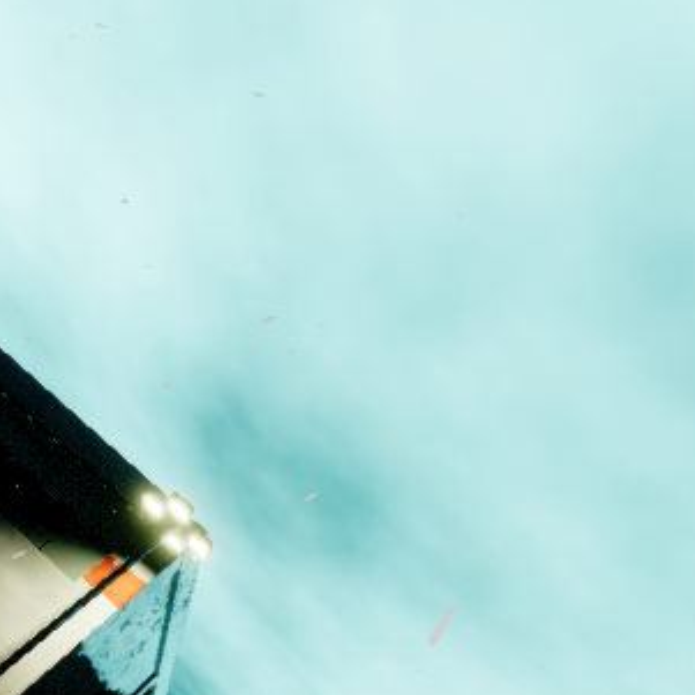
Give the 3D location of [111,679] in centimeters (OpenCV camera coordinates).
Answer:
(-833, 1187, 2485)

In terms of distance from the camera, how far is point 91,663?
858 inches

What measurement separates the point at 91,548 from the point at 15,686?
4.36m

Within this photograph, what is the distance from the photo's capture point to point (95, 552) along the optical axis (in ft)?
69.6

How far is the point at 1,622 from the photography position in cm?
1909

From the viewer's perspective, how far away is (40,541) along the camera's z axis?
21032mm

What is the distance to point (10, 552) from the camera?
67.1ft

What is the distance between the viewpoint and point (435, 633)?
2045 mm

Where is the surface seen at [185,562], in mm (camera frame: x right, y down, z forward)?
(-5035, 6816, 22235)

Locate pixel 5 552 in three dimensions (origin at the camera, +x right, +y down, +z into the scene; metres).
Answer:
(-9.67, 5.97, 20.41)

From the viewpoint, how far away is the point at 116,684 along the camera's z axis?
2576 cm

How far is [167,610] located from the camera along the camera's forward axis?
2480cm

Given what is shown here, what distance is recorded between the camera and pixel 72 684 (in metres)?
21.6
